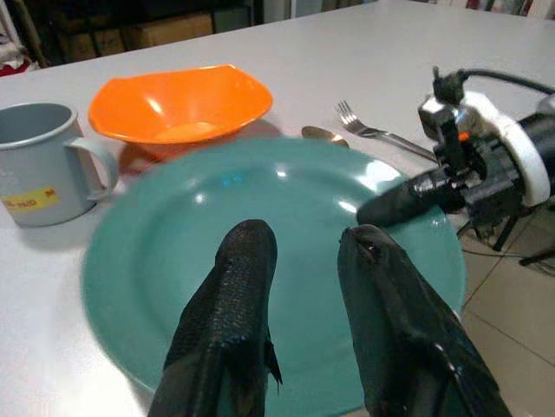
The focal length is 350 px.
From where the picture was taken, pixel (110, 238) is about 23.4 centimeters away.
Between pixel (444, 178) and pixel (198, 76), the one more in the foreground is pixel (444, 178).
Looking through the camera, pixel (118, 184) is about 31.3 centimeters away.
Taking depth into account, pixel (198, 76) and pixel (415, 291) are 41.1 centimeters apart.
